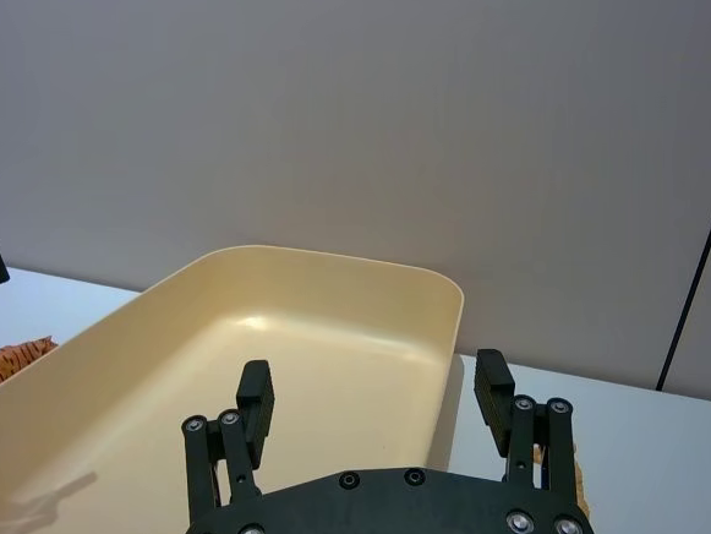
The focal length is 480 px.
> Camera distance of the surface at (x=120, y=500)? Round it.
The depth is 31 centimetres.
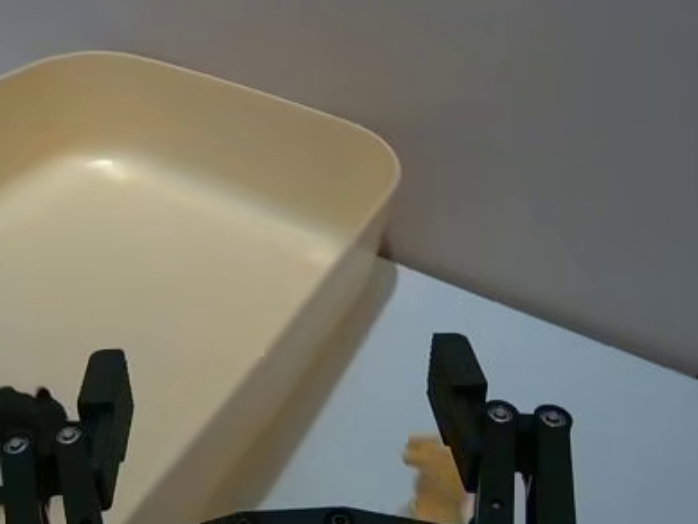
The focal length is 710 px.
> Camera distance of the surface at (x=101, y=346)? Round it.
The depth is 36 centimetres.
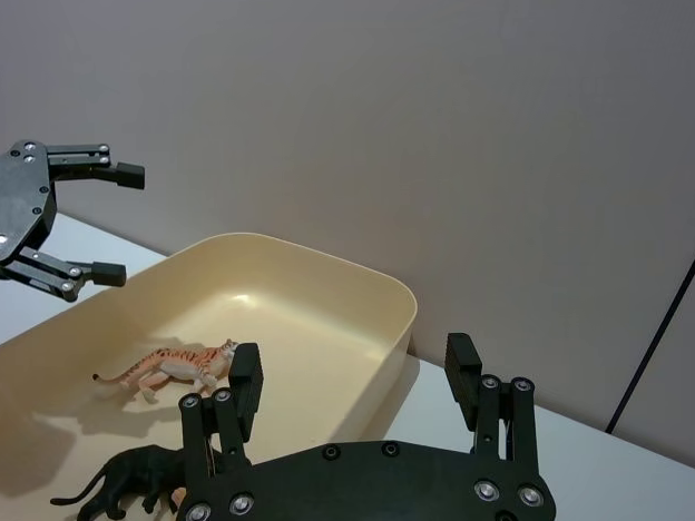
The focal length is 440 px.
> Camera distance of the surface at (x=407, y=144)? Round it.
The depth is 37 centimetres.
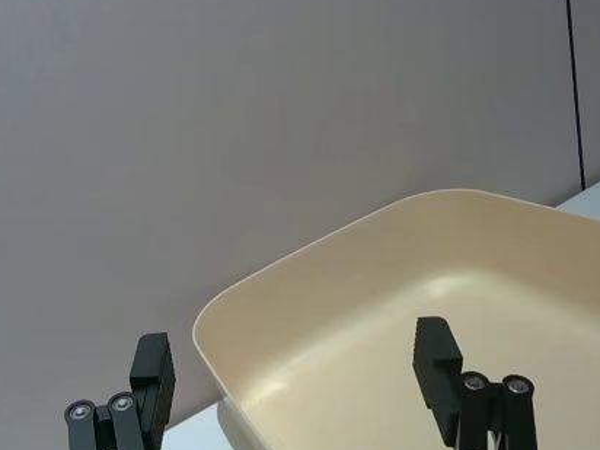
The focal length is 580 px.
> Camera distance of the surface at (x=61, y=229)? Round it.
The depth is 33 centimetres.
